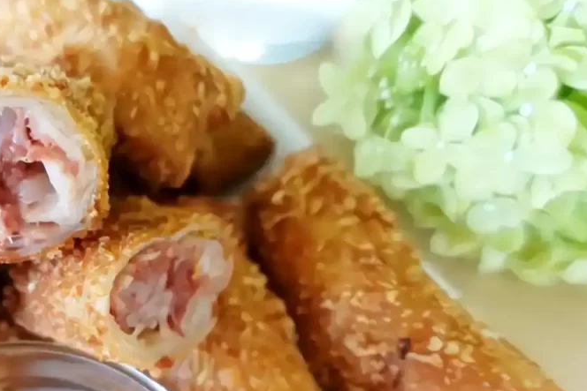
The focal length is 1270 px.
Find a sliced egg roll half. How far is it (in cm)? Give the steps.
Location: (129, 285)
Edges: (15, 318), (229, 258)
Span in pixels = √((229 - 15)² + (318 - 258)²) = 222 px
Physical span ≈ 4.1 cm
Distance from the camera = focal length · physical span / span in pixels = 1270 · 4.1 / 222 = 23.5 cm
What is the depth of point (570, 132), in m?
0.24
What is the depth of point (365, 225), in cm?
25.9
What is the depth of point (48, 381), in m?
0.25
